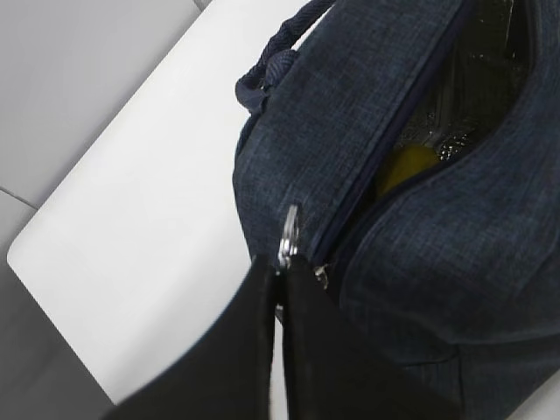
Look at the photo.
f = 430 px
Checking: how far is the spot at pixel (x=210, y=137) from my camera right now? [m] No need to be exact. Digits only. 0.53
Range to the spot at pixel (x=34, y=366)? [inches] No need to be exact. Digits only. 25
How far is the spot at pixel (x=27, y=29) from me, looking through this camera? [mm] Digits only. 524
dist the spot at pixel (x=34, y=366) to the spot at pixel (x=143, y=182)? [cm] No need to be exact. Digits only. 35
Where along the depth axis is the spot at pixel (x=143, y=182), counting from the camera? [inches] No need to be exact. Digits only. 22
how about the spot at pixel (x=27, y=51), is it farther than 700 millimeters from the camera no
